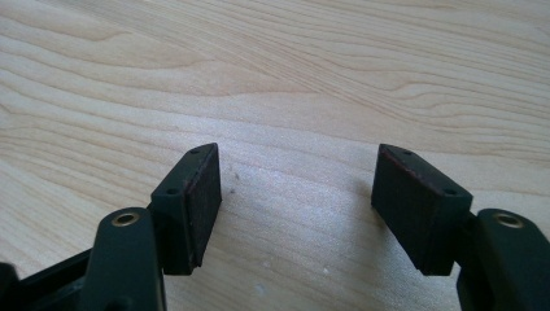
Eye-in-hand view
Operator: What's nearer the camera in this picture, point x=413, y=250 or point x=487, y=131?
[A] point x=413, y=250 [B] point x=487, y=131
Robot: A
Operator: Can you tell how far point x=297, y=153 is from the camera?
[A] 11.6cm [B] 6.3cm
Robot: A
Operator: Depth to point x=331, y=140, please.
[A] 11.9cm [B] 25.0cm [C] 52.3cm
Robot: A
Operator: how far away is point x=298, y=179 from point x=487, y=131
[A] 8.7cm [B] 2.6cm [C] 4.8cm
Robot: A
